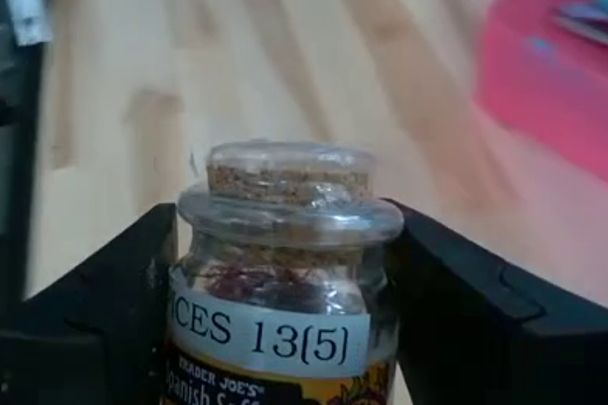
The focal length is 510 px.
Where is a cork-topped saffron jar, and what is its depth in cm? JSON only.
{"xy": [276, 280], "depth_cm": 7.2}
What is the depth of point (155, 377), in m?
0.08
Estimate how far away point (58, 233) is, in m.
0.30
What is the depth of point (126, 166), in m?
0.32
